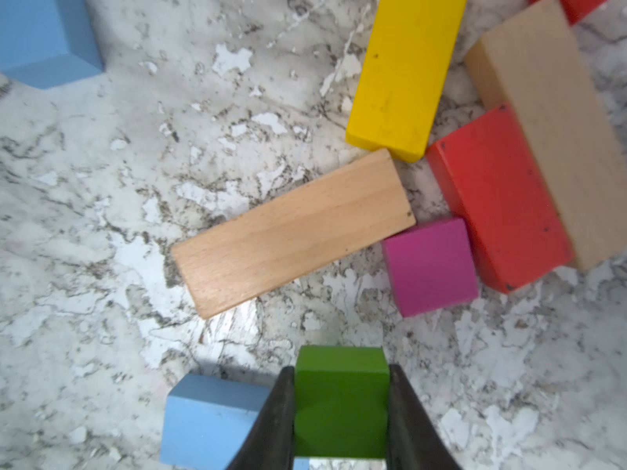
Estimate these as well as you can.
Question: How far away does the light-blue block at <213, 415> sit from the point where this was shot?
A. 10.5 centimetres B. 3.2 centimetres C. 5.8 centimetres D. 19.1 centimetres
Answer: A

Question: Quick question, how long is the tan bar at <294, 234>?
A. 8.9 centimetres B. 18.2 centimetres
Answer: A

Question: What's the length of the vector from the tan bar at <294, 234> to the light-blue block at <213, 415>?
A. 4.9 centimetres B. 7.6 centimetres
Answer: B

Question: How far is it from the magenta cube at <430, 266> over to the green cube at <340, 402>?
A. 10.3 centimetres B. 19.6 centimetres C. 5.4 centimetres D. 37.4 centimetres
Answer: C

